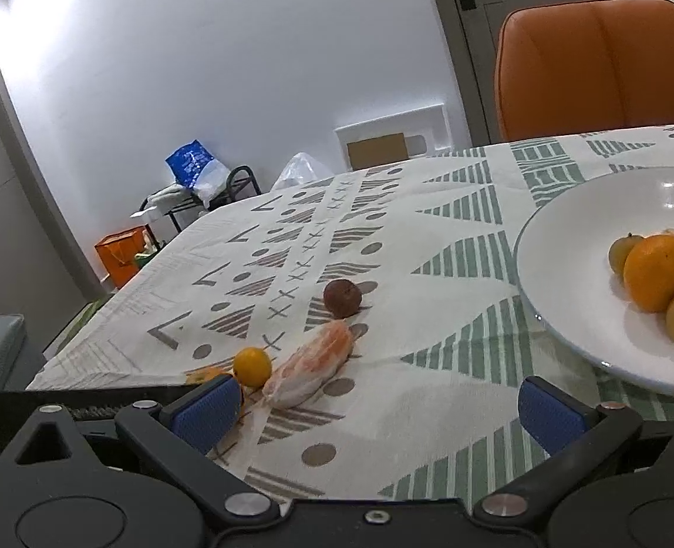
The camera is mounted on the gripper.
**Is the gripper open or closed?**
The gripper is open.

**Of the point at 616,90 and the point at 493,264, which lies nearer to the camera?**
point at 493,264

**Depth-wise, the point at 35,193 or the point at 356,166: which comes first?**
point at 356,166

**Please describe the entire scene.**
In the foreground, the two jaws of a dark gripper with blue pads extend over a table covered by a white cloth with green and brown geometric patterns. Several small round items and an elongated pinkish-white item rest on the cloth, while a white dish holding round, fruit-like items is on the right. Behind the table are an orange-brown chair, a pale wall, and various bags and other belongings.

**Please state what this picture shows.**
The picture shows a robotic gripper facing a table with a patterned cloth, on which there are several small food-like items and a white dish.

